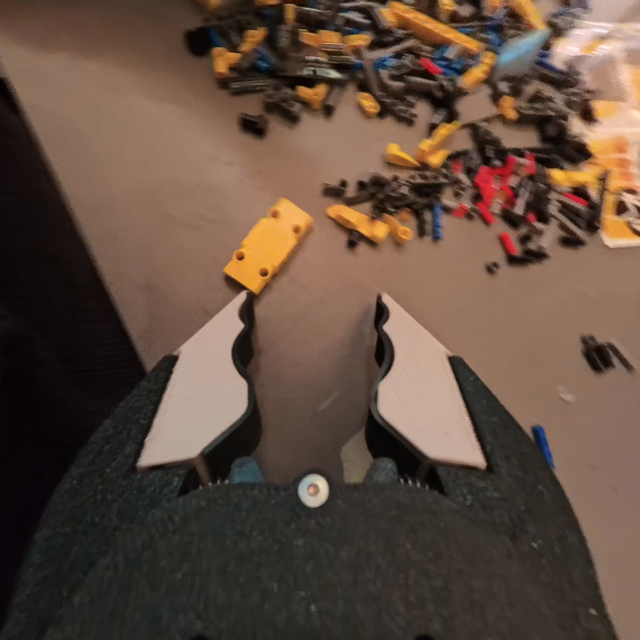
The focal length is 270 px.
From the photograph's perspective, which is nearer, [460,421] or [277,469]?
[460,421]

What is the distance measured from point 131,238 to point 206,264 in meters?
0.043

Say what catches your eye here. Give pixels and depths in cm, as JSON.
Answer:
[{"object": "bench", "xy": [145, 180], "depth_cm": 15.7}]

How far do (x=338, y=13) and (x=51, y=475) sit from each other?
31.3 cm

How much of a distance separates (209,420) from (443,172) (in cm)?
19.2

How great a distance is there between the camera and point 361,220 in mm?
165

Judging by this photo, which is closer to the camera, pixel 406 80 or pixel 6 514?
pixel 6 514

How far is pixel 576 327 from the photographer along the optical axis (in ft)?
0.577

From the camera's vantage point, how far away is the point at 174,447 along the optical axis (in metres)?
0.063

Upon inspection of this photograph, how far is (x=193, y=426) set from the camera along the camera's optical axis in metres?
0.068

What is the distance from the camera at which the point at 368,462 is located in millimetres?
148

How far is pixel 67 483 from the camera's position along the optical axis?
2.81 inches

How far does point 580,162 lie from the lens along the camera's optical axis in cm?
19.4

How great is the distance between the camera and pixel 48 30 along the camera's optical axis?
163 mm

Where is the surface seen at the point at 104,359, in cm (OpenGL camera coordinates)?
(-11.0, -2.0, -13.8)

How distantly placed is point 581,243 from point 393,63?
0.580ft

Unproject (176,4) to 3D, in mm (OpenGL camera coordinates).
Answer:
(-94, 208, -177)

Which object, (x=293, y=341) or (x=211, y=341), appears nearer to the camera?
(x=211, y=341)
